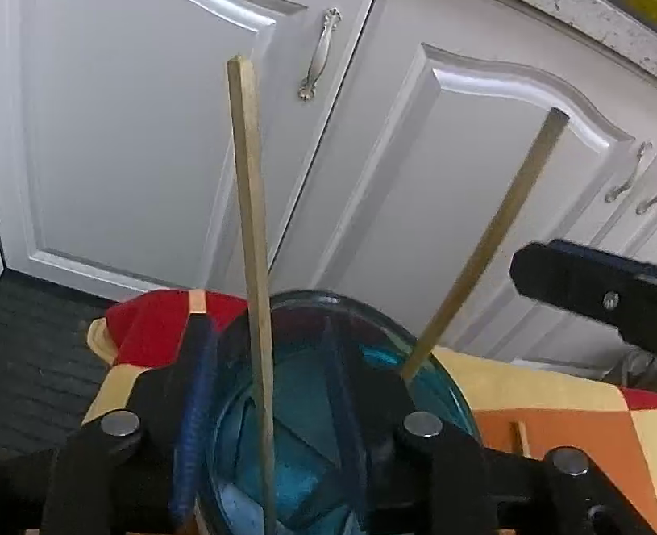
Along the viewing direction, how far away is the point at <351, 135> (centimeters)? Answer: 55.8 cm
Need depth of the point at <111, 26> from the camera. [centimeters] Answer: 44.5 cm
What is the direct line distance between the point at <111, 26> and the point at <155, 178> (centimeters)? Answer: 21.3 cm
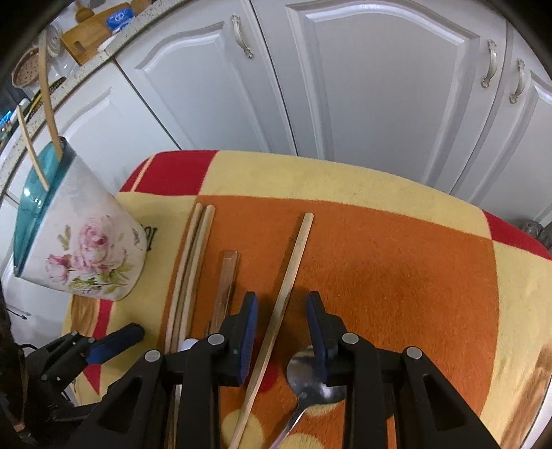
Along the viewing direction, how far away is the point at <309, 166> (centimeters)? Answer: 16.8 cm
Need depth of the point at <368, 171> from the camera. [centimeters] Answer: 15.3 cm
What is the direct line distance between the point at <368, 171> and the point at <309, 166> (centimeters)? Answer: 4.9 cm
